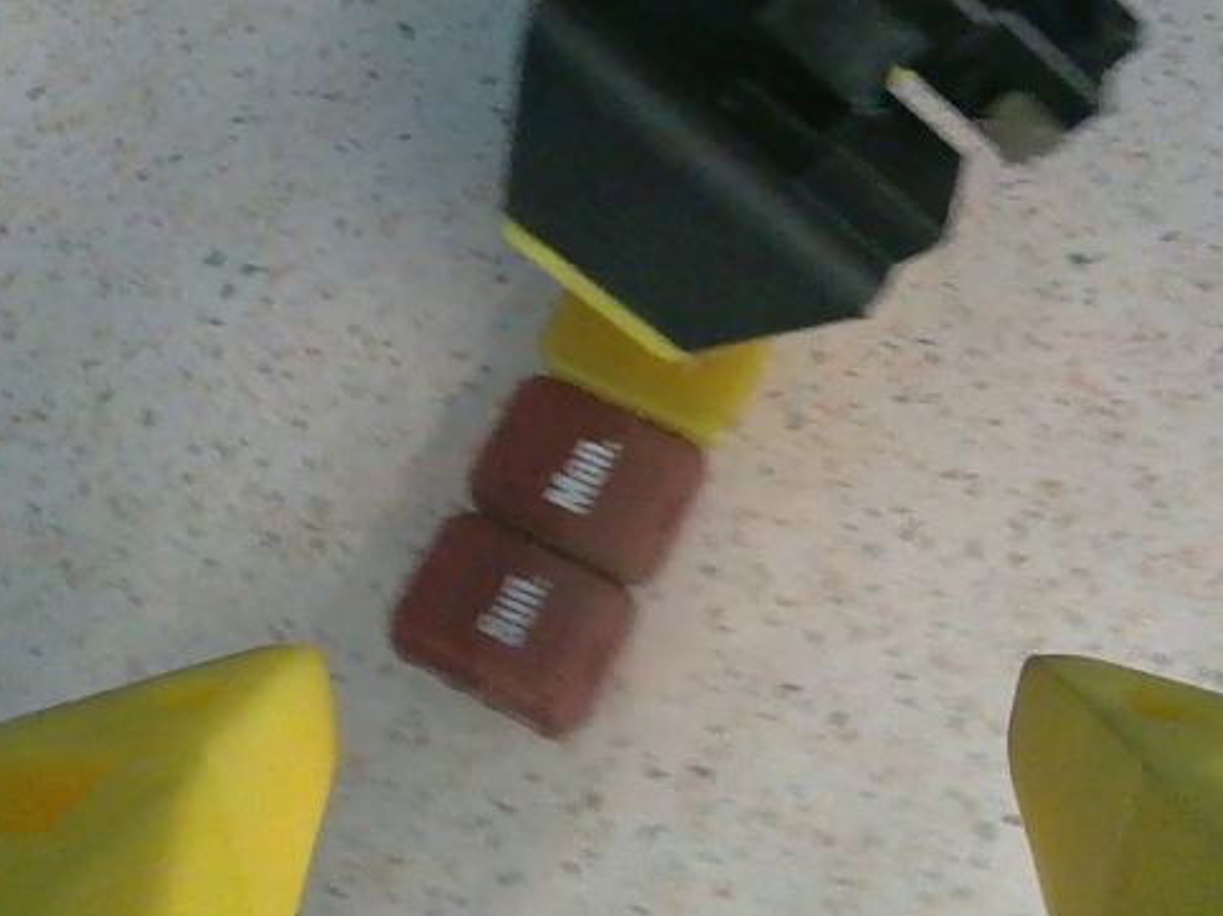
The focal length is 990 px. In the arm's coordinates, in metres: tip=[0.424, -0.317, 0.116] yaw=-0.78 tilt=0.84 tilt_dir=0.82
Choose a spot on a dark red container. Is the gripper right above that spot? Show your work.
Dark red container: at (562, 544)
Going straight down, the gripper lands at: (689, 718)
Error right in the picture ≈ -0.022 m
Error up in the picture ≈ 0.029 m
Picture right, in the arm's axes = (cos(yaw), sin(yaw)) = (cos(-0.78), sin(-0.78)) = (0.711, -0.703)
Picture up, in the arm's axes = (-sin(yaw), cos(yaw)) = (0.703, 0.711)
Move = error right * picture right + error up * picture up = -0.022 * (0.711, -0.703) + 0.029 * (0.703, 0.711) = (0.005, 0.036) m
New position = tip + move = (0.424, -0.317) + (0.005, 0.036) = (0.429, -0.281) m
Length of the move = sqrt(0.005^2 + 0.036^2) = 0.036 m
Lined up (within 0.02 m)? 0.036 >= 0.02, so no
